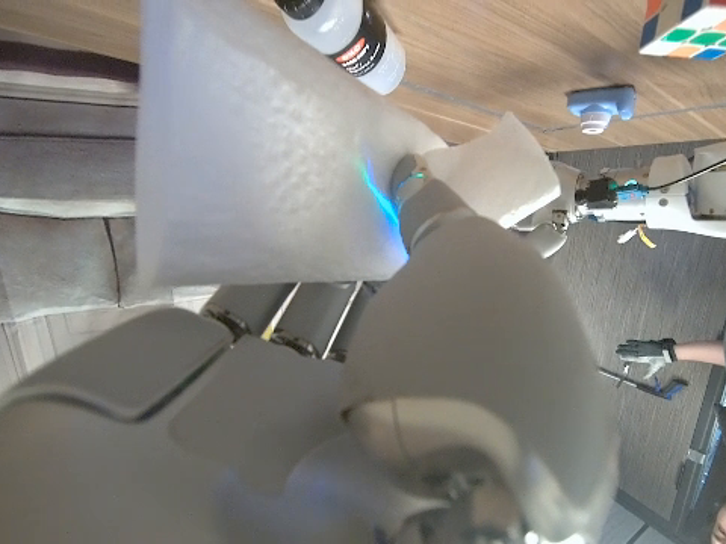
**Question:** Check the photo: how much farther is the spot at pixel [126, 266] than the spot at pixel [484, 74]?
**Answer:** about 20 cm

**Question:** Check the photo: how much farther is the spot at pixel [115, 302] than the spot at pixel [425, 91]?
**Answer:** about 11 cm

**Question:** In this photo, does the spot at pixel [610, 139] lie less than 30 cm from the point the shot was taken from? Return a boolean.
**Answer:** false

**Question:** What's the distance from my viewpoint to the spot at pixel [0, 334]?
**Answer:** about 60 cm

